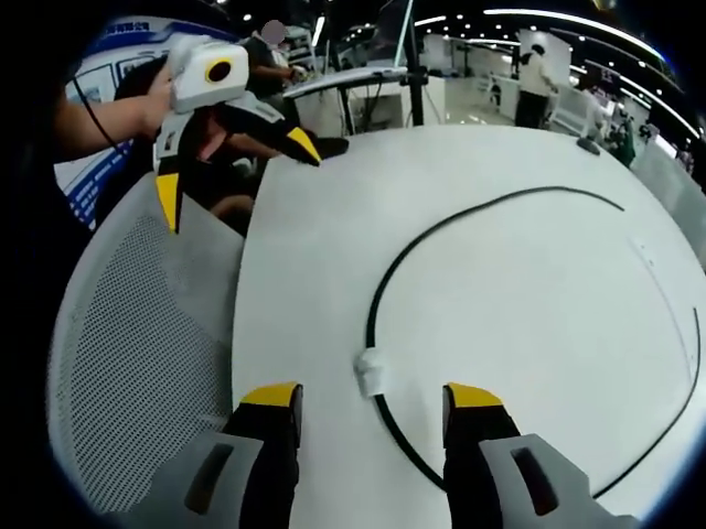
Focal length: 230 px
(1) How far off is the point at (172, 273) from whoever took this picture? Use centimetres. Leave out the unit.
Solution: 18.3
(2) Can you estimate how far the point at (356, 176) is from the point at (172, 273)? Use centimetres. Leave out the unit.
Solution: 28.1
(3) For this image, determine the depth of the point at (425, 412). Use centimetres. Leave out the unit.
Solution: 13.6
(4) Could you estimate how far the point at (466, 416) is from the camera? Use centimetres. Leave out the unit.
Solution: 7.0
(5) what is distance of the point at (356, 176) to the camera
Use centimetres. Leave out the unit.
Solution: 33.2
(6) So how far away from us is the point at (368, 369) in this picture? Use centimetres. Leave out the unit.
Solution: 15.8
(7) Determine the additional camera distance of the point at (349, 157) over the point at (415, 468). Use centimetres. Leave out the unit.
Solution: 27.1
